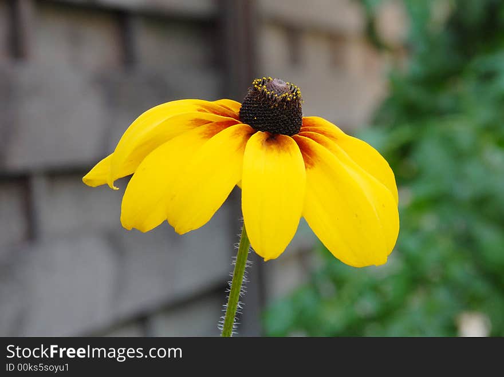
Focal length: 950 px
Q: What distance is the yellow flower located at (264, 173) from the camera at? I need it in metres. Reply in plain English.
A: The yellow flower located at (264, 173) sits 0.24 m from the camera.
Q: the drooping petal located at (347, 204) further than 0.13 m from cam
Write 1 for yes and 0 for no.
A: 1
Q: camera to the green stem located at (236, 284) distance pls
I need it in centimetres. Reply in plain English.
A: The camera sees the green stem located at (236, 284) at a depth of 25 cm.
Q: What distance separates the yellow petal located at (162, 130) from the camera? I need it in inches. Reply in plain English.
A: From the lens, the yellow petal located at (162, 130) is about 10 in away.
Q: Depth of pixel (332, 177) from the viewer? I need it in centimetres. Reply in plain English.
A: The z-distance from the camera to pixel (332, 177) is 26 cm.
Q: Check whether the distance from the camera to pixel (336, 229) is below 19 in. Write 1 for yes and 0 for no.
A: 1
